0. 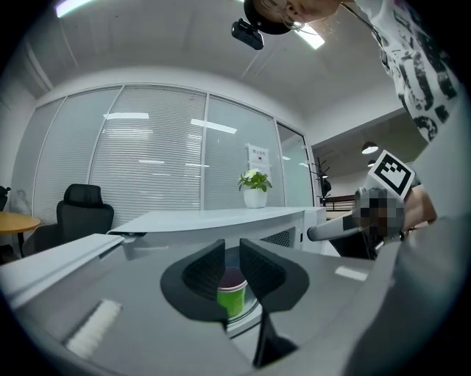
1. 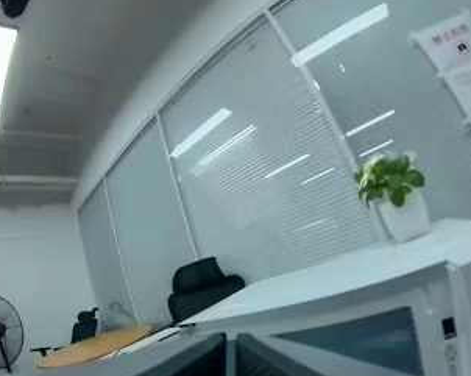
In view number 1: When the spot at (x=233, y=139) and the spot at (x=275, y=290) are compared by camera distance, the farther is the spot at (x=233, y=139).
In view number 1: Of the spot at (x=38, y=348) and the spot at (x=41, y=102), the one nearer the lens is the spot at (x=38, y=348).
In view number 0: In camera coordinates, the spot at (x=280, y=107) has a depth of 1.82m.
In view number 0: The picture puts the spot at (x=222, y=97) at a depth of 1.22m.
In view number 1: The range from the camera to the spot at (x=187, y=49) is 1.67m.
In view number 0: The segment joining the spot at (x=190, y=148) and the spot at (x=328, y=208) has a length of 2.46m.
